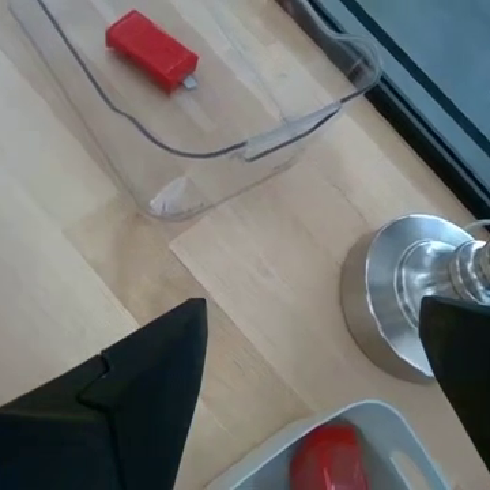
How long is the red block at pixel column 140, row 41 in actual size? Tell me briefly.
That's around 6.5 centimeters.

